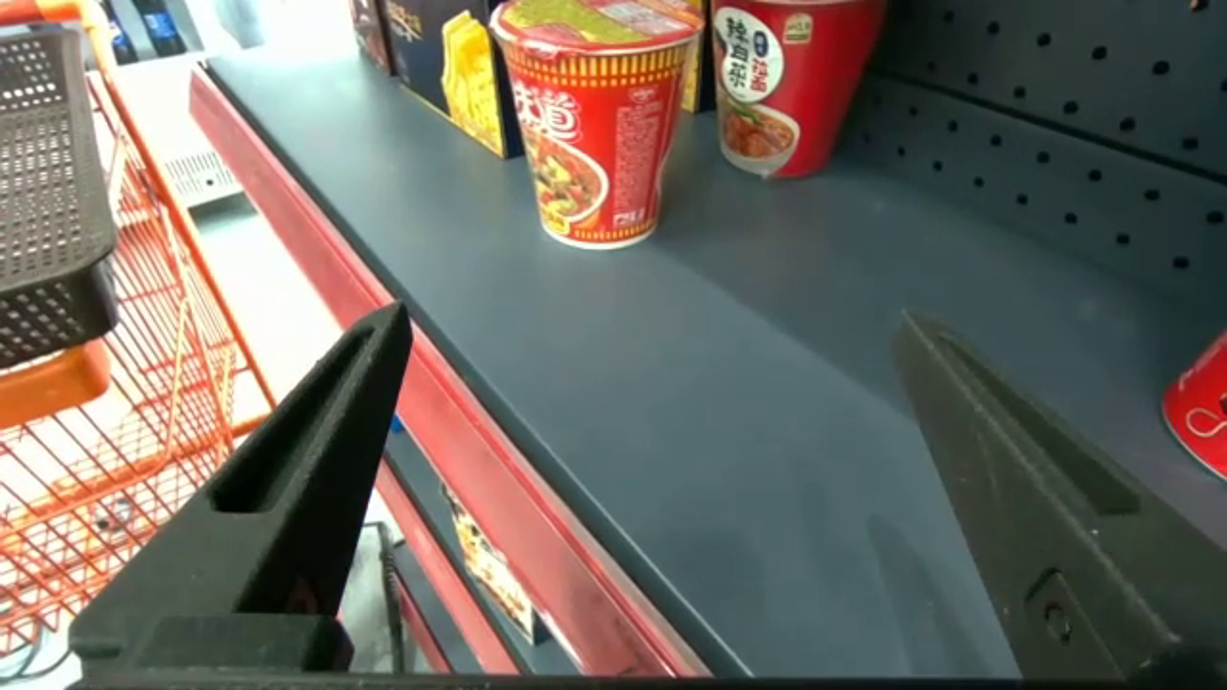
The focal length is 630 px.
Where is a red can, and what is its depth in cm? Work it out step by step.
Position in the image: (794, 45)
Edge pixels: (717, 89), (854, 89)
Size in pixels = 854 - 717 = 137 px
Physical size ≈ 8.0 cm
Depth = focal length · physical size / size in pixels = 630 · 8.0 / 137 = 36.8 cm
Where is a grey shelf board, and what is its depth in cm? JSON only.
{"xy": [671, 363], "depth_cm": 28.3}
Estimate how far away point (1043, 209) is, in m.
0.347
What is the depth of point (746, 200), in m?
0.375
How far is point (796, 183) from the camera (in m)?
0.386
